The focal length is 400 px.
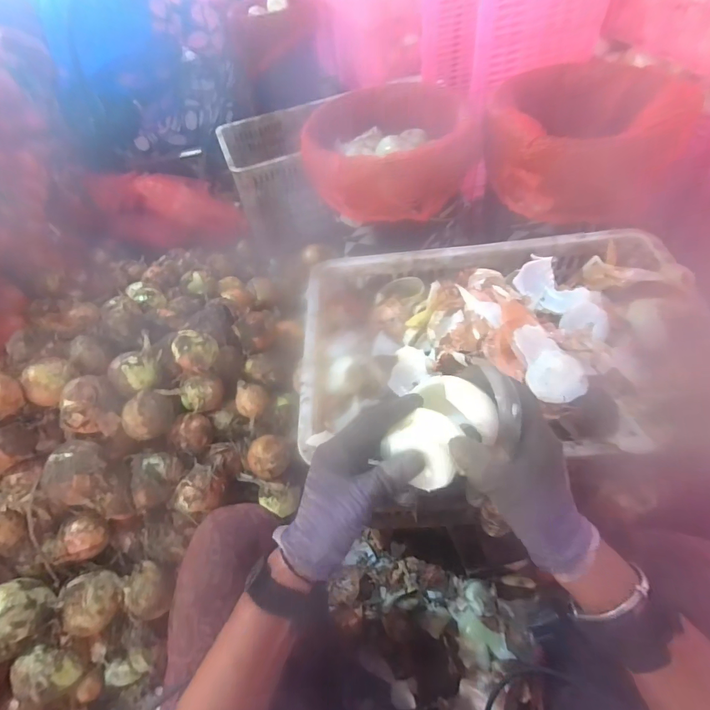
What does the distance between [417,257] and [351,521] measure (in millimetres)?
461

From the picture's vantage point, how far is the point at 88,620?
62.9 centimetres

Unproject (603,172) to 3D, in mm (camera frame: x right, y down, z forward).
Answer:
(432, -317, 691)

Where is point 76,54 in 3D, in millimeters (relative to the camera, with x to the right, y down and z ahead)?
(-851, -919, 1213)

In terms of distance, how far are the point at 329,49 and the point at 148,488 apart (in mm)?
1910

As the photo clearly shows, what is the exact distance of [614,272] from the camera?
21.85 inches

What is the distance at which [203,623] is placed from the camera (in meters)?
0.36

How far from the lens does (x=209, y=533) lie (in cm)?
39.5

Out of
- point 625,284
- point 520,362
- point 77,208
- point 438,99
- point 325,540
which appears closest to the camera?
point 325,540

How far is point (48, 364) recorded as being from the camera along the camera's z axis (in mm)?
678

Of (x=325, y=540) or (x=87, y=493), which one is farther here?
(x=87, y=493)

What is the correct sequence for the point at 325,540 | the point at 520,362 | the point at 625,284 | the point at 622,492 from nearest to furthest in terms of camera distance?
the point at 325,540 → the point at 520,362 → the point at 622,492 → the point at 625,284

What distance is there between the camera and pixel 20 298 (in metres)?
1.14

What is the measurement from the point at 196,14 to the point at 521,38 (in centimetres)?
103.1

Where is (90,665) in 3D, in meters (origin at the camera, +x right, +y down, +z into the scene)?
(-0.430, 0.505, 0.645)

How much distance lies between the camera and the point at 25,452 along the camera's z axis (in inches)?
25.49

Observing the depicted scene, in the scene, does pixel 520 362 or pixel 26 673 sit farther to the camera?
pixel 26 673

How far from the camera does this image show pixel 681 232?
94.8cm

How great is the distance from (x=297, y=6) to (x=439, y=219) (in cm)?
142.4

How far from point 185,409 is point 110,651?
0.41 metres

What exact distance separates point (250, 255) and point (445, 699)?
1.19 m

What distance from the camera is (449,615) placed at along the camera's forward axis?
2.199ft

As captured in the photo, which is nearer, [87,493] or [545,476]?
[545,476]
